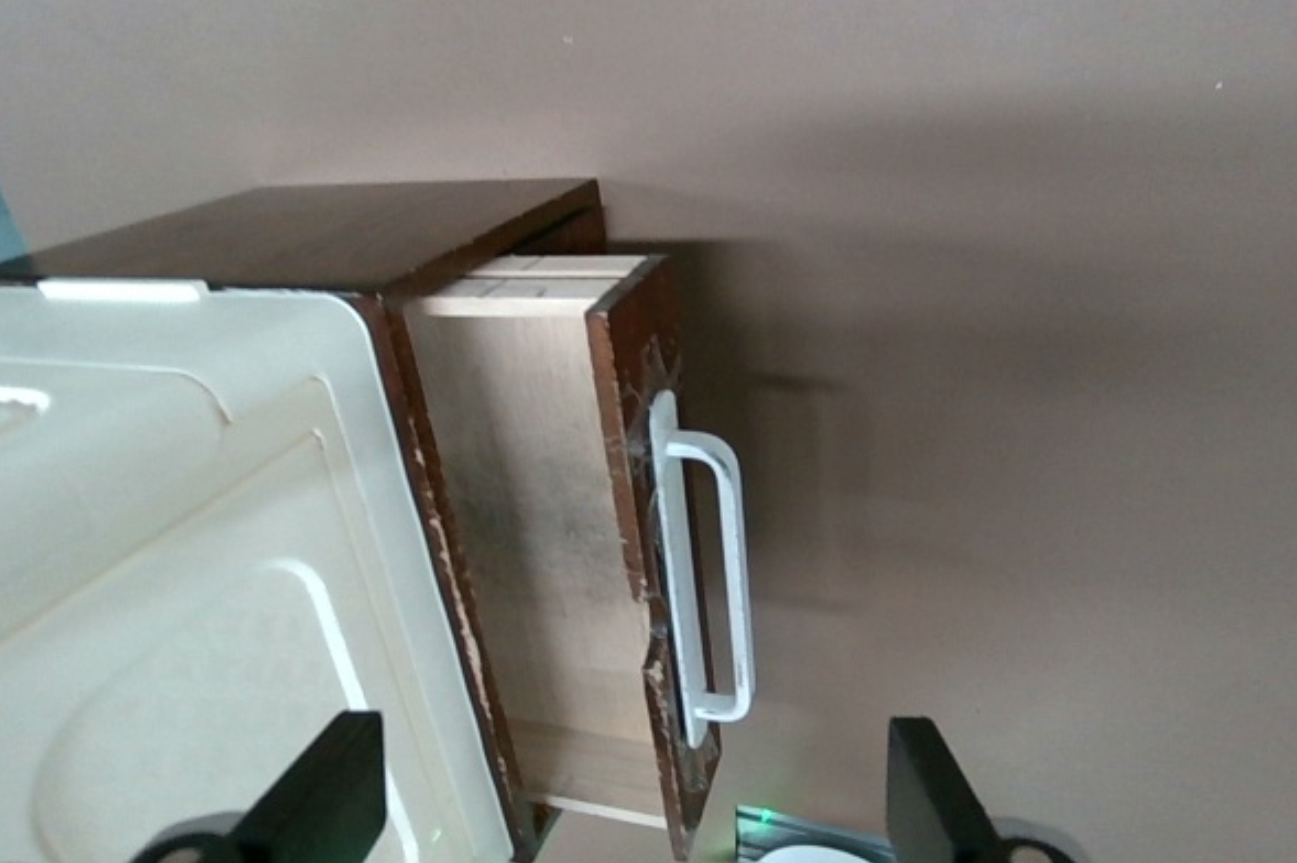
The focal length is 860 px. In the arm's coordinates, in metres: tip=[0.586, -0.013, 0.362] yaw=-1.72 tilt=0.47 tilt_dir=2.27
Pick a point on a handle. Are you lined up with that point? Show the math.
Handle: pixel (677, 445)
Spot straight below the gripper: (875, 199)
Offset right in the picture ≈ -0.061 m
Offset up in the picture ≈ -0.076 m
Picture right, in the arm's axes = (cos(yaw), sin(yaw)) = (cos(-1.72), sin(-1.72)) = (-0.149, -0.989)
Picture up, in the arm's axes = (-sin(yaw), cos(yaw)) = (0.989, -0.149)
Move = offset right · picture right + offset up · picture up = -0.061 · (-0.149, -0.989) + (-0.076) · (0.989, -0.149) = (-0.066, 0.072) m
Target = tip + move = (0.586, -0.013) + (-0.066, 0.072) = (0.520, 0.059) m
Distance to move = √((-0.066)² + 0.072²) = 0.098 m
Lined up (within 0.02 m)? 0.098 ≥ 0.02, so no
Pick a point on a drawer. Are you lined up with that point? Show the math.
Drawer: pixel (545, 355)
Spot straight below the gripper: (875, 199)
Offset right in the picture ≈ -0.113 m
Offset up in the picture ≈ -0.030 m
Picture right, in the arm's axes = (cos(yaw), sin(yaw)) = (cos(-1.72), sin(-1.72)) = (-0.149, -0.989)
Picture up, in the arm's axes = (-sin(yaw), cos(yaw)) = (0.989, -0.149)
Move = offset right · picture right + offset up · picture up = -0.113 · (-0.149, -0.989) + (-0.030) · (0.989, -0.149) = (-0.013, 0.116) m
Target = tip + move = (0.586, -0.013) + (-0.013, 0.116) = (0.573, 0.103) m
Distance to move = √((-0.013)² + 0.116²) = 0.117 m
Lined up (within 0.02 m)? 0.117 ≥ 0.02, so no
